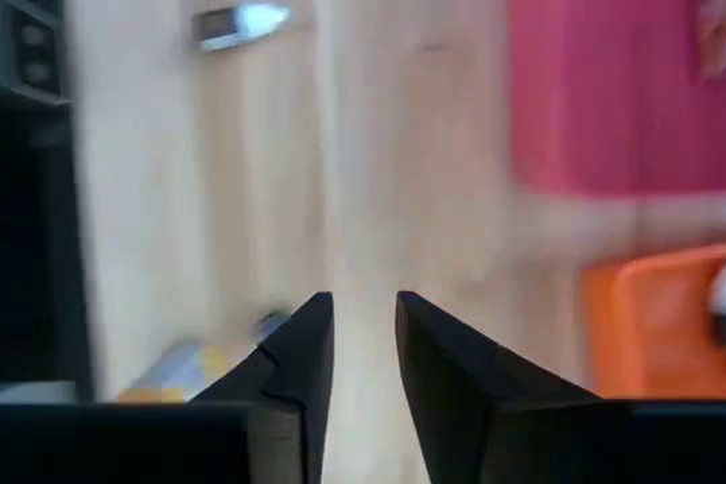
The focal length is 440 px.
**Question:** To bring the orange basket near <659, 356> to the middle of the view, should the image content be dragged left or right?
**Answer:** Left.

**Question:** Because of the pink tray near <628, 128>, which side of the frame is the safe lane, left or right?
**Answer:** Left.

